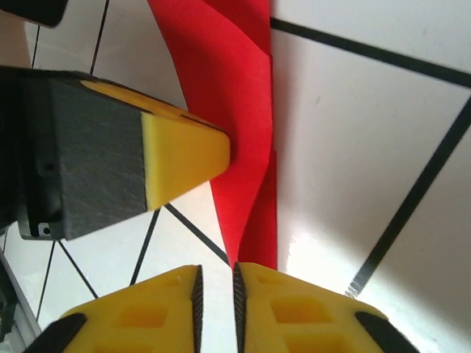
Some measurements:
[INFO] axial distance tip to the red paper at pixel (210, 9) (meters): 0.088
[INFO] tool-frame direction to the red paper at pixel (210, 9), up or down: up
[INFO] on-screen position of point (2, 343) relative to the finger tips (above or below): below
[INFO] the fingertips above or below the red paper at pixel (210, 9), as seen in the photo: below
